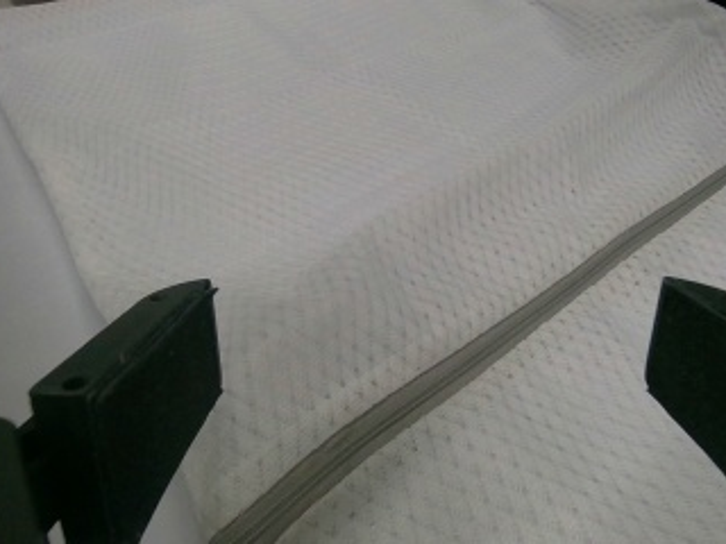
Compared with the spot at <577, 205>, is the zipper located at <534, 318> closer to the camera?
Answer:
yes
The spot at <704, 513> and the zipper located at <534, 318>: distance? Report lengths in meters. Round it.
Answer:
Around 0.08 m, point to point.
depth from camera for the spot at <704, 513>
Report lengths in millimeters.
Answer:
139 mm.
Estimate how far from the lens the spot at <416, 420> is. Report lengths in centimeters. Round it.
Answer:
That's 16 cm.
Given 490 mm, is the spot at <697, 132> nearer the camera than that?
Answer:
yes
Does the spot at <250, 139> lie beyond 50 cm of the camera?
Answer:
no
